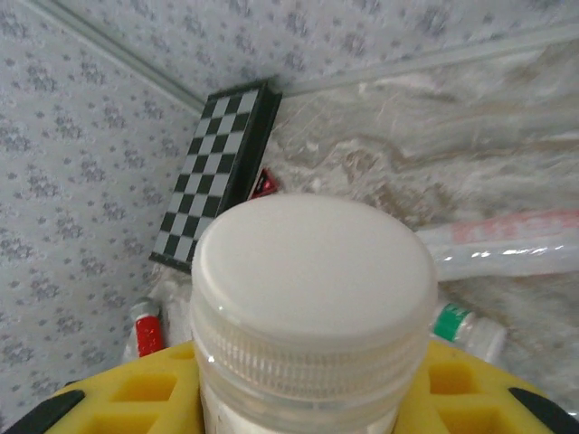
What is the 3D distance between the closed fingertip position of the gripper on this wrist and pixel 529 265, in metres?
0.272

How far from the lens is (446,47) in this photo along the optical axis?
1.487 feet

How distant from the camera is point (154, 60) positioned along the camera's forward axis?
715mm

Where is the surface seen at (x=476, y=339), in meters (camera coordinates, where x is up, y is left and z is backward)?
(-0.100, -0.153, -0.288)

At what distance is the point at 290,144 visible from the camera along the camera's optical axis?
0.581 metres

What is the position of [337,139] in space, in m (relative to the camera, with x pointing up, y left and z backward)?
(0.115, -0.069, -0.521)

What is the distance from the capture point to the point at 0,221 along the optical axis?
1.914 feet

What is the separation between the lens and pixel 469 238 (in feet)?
0.998

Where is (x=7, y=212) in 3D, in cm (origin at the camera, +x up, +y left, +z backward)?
(0.8, 47.7, -58.9)

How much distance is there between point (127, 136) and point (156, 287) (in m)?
0.314

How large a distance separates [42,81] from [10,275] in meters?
0.339

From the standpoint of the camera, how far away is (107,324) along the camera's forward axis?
722 mm

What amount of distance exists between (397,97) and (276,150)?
21.5 centimetres

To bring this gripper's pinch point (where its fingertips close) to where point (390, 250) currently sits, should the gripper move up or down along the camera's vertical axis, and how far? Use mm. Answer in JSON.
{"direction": "up", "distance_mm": 30}

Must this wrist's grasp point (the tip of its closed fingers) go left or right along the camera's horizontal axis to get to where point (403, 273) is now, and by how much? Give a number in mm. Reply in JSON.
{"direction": "right", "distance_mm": 17}

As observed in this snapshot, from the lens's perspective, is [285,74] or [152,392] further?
[285,74]

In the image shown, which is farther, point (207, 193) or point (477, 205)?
point (207, 193)

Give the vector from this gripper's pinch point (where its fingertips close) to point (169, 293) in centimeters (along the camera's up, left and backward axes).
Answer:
(-10.7, 22.8, -56.8)

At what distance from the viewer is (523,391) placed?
0.201ft

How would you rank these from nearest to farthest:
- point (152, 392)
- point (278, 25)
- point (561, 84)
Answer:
point (152, 392) → point (561, 84) → point (278, 25)

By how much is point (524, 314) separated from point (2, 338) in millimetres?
766

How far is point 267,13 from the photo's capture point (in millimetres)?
501

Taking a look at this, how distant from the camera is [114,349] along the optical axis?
737 millimetres

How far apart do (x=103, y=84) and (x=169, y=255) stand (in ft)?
1.186

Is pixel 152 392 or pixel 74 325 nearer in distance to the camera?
pixel 152 392

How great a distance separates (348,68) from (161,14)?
1.041 feet

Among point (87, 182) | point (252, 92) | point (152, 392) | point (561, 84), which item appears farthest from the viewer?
point (87, 182)
